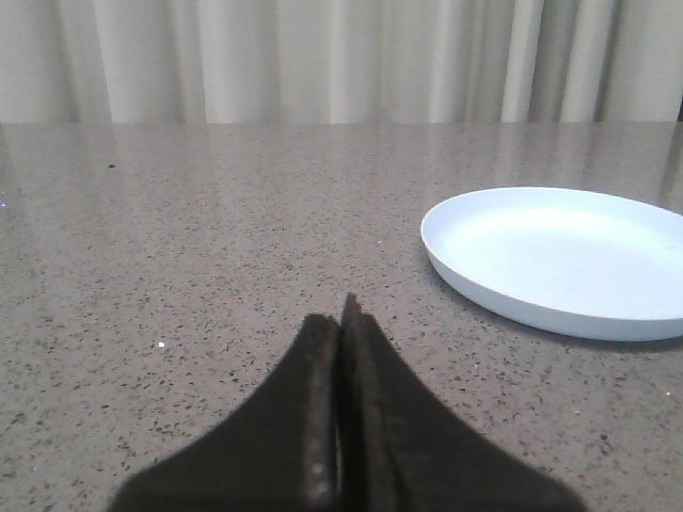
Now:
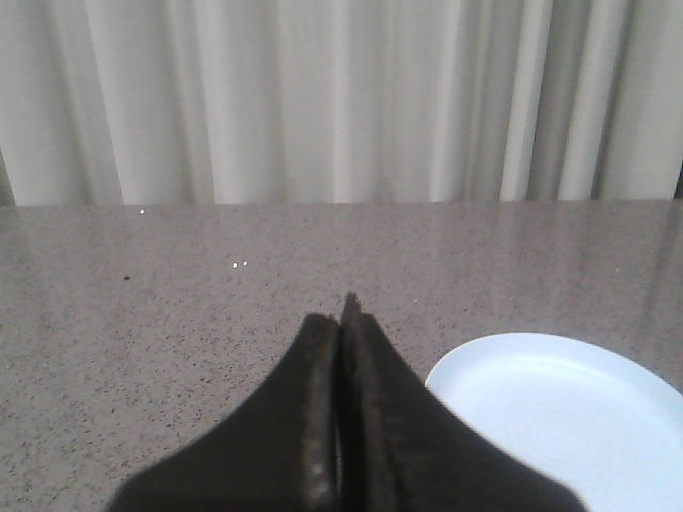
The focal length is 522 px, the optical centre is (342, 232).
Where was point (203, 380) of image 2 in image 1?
[189, 232]
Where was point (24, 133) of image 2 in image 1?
[11, 46]
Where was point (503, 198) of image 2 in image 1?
[504, 120]
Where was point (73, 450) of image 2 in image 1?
[44, 276]
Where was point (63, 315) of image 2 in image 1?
[42, 191]
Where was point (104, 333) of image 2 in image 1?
[84, 202]
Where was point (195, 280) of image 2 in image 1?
[184, 170]
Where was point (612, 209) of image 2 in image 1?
[615, 129]
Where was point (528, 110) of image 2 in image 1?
[530, 25]
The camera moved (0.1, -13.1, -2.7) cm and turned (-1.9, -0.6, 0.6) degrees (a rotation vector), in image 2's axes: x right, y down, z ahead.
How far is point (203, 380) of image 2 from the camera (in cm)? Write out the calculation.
In image 1: (189, 232)
Lens distortion: small
With the camera's turn undone = (189, 232) rotated by (1.9, 0.6, -0.6) degrees = (195, 216)
Parallax in y = 216 − 380 = -164 px
Pixels from centre = 216 − 232 = -16 px
Depth = (focal length × move down − pixels from centre × move ahead) / parallax = (522 × (-13.1) − (-16) × (-2.7)) / (-164) = (-6838.2 − 43.2) / (-164) = -6881.4 / (-164) = 42.0 cm
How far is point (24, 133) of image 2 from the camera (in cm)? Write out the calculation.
In image 1: (11, 46)
Lens distortion: small
With the camera's turn undone = (11, 46) rotated by (1.9, 0.6, -0.6) degrees = (13, 31)
Parallax in y = 31 − 133 = -102 px
Pixels from centre = 31 − 232 = -201 px
Depth = (focal length × move down − pixels from centre × move ahead) / parallax = (522 × (-13.1) − (-201) × (-2.7)) / (-102) = (-6838.2 − 542.7) / (-102) = -7380.9 / (-102) = 72.4 cm
